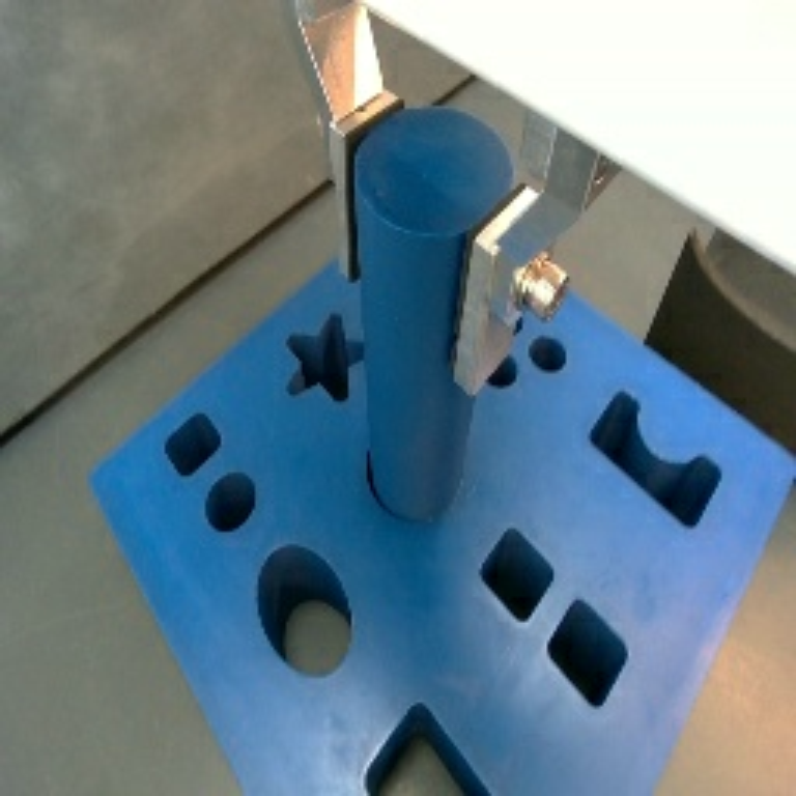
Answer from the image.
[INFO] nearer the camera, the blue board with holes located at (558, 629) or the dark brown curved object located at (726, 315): The blue board with holes
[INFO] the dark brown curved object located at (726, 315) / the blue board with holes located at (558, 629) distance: 15 cm
